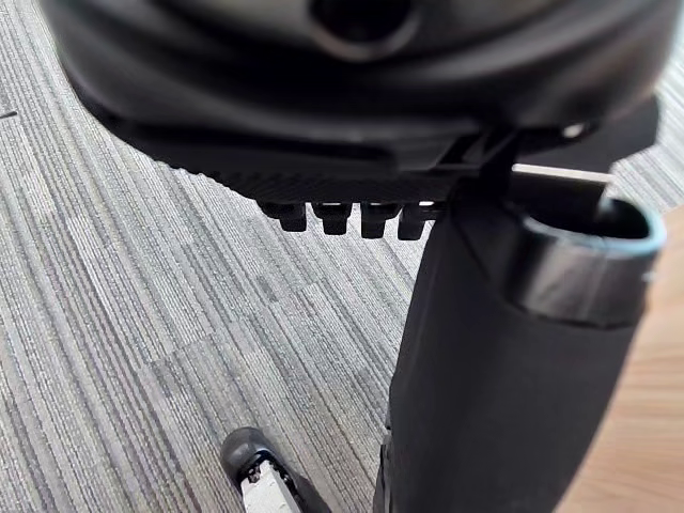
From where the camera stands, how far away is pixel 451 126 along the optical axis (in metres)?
0.044

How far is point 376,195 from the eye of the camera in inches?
2.66

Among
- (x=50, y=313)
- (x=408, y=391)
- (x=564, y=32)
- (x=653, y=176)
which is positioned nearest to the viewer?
(x=564, y=32)

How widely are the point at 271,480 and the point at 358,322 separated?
237mm

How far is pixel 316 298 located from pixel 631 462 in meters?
0.404

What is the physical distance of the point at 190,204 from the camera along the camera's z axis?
1.761ft

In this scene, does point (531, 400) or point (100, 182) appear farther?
point (100, 182)

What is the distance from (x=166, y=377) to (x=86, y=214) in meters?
0.292

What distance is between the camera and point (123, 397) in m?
0.424

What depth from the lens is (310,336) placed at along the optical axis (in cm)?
49.3

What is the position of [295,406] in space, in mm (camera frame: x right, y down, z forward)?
(-85, 191, 455)

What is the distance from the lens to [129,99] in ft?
0.144

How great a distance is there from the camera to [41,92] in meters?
0.552

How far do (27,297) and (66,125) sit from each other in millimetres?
307

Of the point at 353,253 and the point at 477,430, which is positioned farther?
the point at 353,253

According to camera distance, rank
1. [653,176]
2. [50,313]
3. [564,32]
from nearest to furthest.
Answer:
[564,32] → [50,313] → [653,176]

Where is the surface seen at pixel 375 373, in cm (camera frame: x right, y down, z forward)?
(3.1, 15.3, 48.4)

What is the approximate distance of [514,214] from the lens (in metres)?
0.044

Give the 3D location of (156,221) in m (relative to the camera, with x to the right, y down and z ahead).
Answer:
(-0.321, -0.084, 0.516)

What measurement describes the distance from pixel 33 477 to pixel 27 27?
2.664 ft

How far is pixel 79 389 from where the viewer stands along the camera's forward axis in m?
0.419

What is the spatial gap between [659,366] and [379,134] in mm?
287

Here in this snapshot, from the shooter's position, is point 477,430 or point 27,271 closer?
point 477,430
